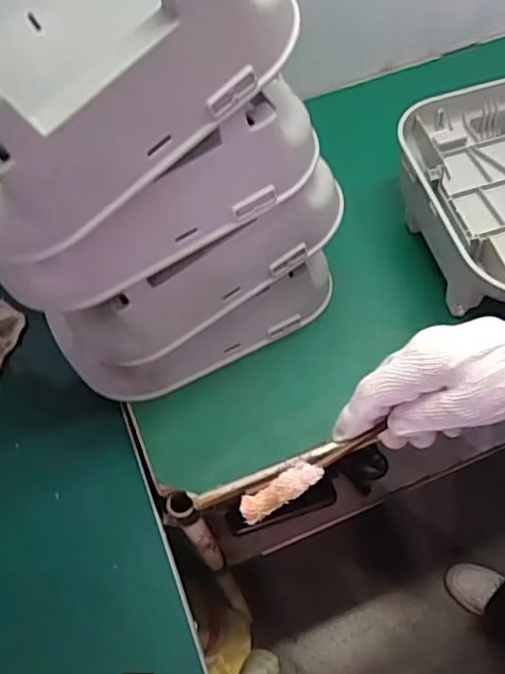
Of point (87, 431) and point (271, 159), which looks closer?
point (271, 159)

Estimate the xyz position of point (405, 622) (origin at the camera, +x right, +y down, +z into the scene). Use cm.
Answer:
(32.7, 61.1, 116.9)

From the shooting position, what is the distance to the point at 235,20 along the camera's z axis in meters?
0.42

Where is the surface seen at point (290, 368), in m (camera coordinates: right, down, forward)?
(0.045, 0.039, 0.660)

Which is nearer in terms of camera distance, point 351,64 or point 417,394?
point 417,394

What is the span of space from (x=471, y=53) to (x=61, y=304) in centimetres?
81.7

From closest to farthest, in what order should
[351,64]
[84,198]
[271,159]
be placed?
[84,198] → [271,159] → [351,64]

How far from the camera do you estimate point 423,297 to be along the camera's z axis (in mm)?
716

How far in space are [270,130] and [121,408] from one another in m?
0.33

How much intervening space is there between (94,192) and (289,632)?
3.348 feet

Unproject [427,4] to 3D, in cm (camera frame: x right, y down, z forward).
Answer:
(25.9, -47.6, 90.7)

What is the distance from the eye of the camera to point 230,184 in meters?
0.51

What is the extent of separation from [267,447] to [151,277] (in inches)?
8.43

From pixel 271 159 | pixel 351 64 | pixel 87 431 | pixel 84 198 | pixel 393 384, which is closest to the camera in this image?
pixel 393 384

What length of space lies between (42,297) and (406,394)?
30.9 centimetres

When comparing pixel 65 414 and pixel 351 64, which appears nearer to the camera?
pixel 65 414

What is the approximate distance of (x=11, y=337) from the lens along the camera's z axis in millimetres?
738

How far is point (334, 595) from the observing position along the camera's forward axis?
3.952ft

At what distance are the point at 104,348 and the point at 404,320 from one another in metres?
0.34

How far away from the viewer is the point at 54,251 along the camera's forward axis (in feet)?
1.53

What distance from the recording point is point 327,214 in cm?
59.6

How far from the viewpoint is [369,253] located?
73.9 cm

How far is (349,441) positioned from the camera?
0.40m
